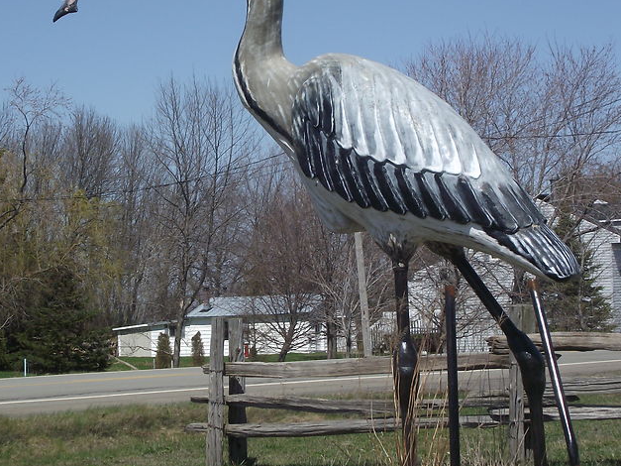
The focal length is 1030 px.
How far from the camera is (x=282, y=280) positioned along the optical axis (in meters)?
33.2

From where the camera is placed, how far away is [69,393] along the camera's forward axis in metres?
15.8

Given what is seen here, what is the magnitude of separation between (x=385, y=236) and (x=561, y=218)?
19589 millimetres

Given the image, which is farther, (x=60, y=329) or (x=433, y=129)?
(x=60, y=329)

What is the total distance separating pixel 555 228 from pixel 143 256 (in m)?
25.2

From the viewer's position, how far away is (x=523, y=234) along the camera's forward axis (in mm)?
5890

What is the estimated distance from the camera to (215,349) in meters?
9.35

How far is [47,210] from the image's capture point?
3085cm

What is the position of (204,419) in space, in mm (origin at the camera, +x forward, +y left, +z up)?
(12187, 1262, -2223)

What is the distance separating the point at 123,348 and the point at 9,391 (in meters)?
28.5

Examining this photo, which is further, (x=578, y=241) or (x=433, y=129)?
(x=578, y=241)

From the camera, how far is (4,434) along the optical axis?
11.1m

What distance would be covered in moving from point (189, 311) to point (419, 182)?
39.9 metres

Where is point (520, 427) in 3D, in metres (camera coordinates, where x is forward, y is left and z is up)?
(8.23, -1.67, -1.55)

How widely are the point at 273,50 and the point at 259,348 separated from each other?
2959cm

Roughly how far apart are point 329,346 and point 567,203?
917 centimetres

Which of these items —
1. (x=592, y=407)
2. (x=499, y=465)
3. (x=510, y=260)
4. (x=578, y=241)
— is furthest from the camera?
(x=578, y=241)

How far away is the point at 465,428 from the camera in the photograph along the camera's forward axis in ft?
29.1

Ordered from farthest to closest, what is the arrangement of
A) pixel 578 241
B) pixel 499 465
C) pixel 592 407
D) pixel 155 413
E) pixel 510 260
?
1. pixel 578 241
2. pixel 155 413
3. pixel 592 407
4. pixel 499 465
5. pixel 510 260

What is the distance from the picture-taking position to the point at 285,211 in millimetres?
33835

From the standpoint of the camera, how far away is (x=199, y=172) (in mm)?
42956

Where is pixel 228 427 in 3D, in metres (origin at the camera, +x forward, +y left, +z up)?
(9.24, 0.74, -1.76)
